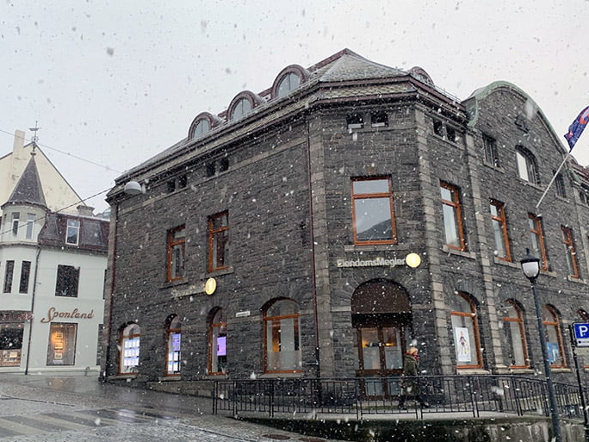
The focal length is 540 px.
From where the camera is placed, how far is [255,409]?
13481mm

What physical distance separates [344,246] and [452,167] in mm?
4963

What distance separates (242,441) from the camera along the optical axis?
10361mm

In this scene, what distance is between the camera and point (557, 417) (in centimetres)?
1128

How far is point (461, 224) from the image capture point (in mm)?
17931

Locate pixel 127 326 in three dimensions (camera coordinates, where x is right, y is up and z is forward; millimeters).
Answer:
(-7104, -4454, 22723)

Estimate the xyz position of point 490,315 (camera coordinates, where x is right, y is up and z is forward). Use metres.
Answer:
(6.08, -2.94, 17.08)

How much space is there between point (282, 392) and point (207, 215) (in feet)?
24.2

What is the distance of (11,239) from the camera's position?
1174 inches

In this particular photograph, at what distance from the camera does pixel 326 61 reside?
22.0 metres

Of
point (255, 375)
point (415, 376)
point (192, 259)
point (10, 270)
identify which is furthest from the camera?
point (10, 270)

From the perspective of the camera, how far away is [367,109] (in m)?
17.1

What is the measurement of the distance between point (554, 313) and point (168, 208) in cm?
1572

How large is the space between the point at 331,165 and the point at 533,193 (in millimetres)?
9961

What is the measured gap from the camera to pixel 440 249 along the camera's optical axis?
53.2 ft

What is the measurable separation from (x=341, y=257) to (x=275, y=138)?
506cm

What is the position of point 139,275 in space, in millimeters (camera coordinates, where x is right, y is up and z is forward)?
(-6472, -2270, 22449)

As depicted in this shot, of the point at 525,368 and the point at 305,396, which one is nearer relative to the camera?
the point at 305,396

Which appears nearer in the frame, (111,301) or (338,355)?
(338,355)

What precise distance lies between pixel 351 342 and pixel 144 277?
1058 cm

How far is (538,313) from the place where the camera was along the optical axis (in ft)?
39.1

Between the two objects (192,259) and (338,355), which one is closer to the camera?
(338,355)

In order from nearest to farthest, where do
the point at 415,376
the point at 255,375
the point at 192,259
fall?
the point at 415,376, the point at 255,375, the point at 192,259
